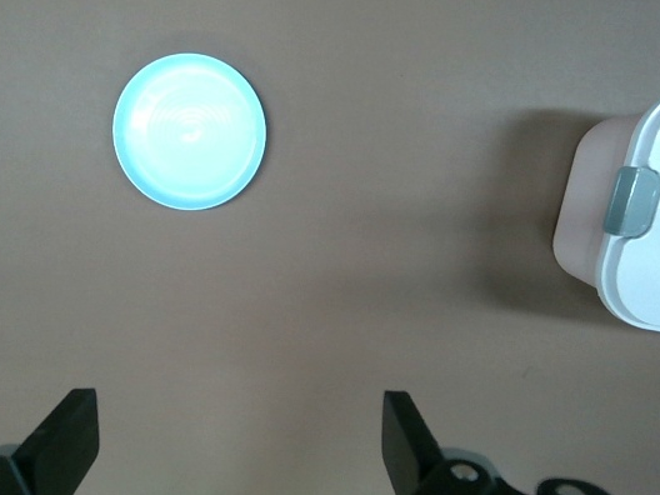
### Planning a pinch grasp: is the blue plate narrower than the 90 mm finger gap? Yes or no?
no

### i need the depth for the blue plate
591 mm

